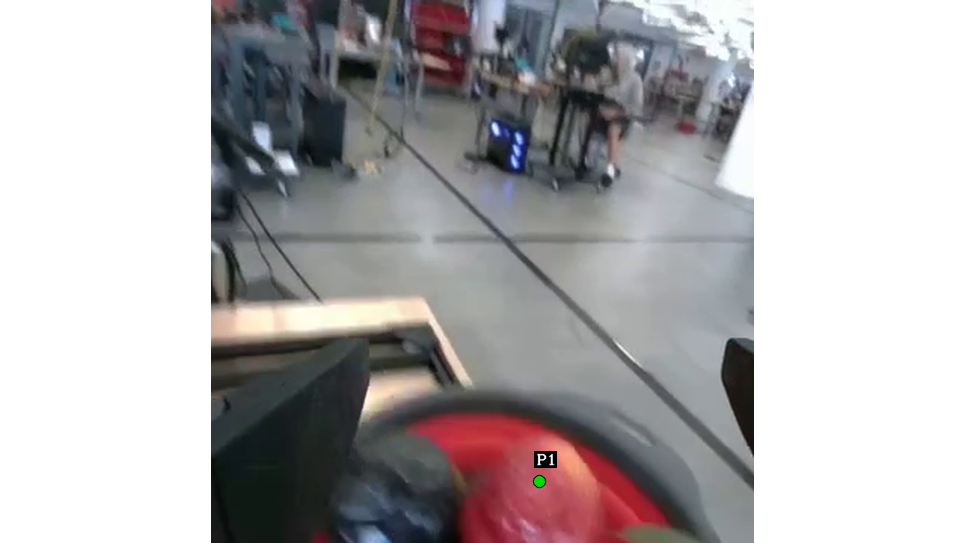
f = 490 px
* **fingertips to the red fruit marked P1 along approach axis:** 2.3 inches
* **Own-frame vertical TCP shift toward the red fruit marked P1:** down
